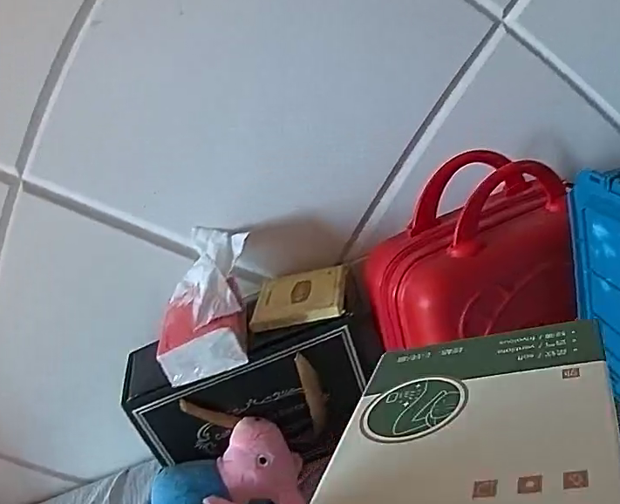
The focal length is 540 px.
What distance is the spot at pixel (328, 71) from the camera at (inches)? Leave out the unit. 23.3
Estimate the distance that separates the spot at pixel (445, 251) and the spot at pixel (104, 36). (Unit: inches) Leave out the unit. 17.5
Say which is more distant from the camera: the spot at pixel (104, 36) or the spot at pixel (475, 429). spot at pixel (104, 36)
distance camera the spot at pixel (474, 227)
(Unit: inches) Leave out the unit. 19.9
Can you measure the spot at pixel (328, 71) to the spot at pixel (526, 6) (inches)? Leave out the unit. 10.0
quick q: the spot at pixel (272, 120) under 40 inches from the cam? Yes
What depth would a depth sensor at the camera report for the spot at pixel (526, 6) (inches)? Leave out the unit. 22.9
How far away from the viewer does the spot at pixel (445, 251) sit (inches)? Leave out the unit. 20.1
